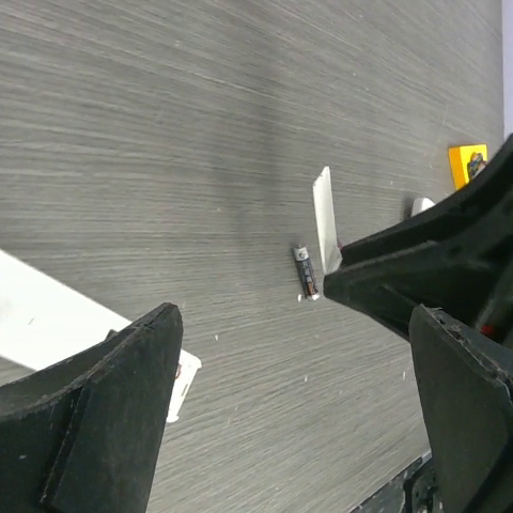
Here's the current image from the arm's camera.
<question>How deep is the dark battery located at (300, 253) relative to the fingertips, in the gripper's pointing direction?</question>
<answer>13.7 cm.</answer>
<question>sideways move needed to align with the dark battery located at (300, 253)?</question>
<answer>Left 0.5 cm.</answer>
